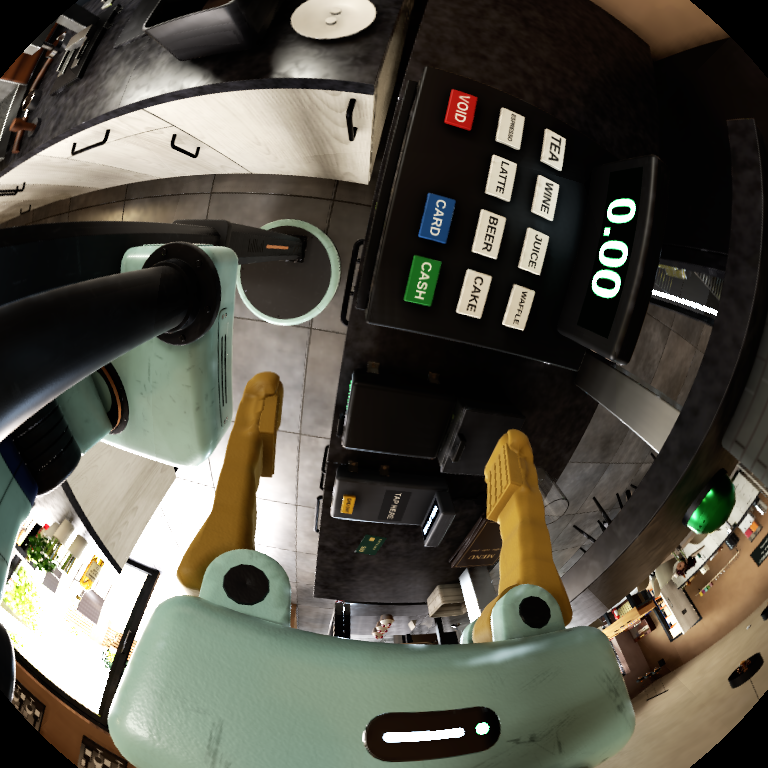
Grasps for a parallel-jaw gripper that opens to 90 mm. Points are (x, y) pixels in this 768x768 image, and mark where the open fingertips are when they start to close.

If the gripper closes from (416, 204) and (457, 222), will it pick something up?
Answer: Yes

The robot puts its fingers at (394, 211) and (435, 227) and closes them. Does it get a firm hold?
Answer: No

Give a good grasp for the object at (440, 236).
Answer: [[411, 212], [458, 225]]

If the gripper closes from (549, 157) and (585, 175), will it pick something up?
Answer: No

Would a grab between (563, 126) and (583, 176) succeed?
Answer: No

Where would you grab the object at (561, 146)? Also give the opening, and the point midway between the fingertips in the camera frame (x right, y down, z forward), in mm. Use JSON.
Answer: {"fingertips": [[533, 142], [567, 160]], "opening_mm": 52, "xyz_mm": [199, -278, 235]}

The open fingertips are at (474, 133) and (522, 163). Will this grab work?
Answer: No

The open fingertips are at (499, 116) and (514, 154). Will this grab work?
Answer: No

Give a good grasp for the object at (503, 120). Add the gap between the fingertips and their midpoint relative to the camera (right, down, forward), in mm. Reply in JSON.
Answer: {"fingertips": [[487, 121], [527, 138]], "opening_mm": 52, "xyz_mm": [141, -289, 226]}

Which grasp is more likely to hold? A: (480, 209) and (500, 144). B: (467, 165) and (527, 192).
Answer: B

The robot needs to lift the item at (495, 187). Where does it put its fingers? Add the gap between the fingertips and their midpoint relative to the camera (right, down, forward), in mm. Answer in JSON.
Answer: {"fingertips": [[477, 170], [518, 186]], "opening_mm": 52, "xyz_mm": [127, -226, 254]}

